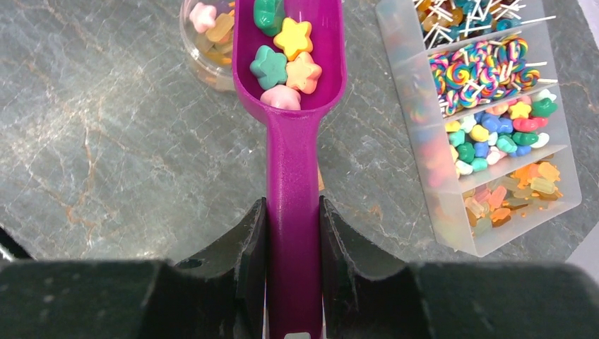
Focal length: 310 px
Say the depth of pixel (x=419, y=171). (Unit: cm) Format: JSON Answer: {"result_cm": 35.2}
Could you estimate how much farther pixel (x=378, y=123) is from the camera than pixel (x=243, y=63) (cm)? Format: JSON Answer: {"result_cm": 17.8}
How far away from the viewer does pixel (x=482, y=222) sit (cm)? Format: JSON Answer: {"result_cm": 35.8}
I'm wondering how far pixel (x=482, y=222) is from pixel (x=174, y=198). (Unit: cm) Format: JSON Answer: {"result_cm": 34.2}
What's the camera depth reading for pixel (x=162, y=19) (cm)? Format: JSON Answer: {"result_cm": 27.0}
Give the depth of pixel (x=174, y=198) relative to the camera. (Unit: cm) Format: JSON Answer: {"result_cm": 27.5}
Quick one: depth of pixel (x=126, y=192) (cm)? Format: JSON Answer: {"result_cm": 26.3}
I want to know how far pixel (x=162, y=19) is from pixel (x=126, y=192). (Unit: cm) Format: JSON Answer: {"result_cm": 15.6}
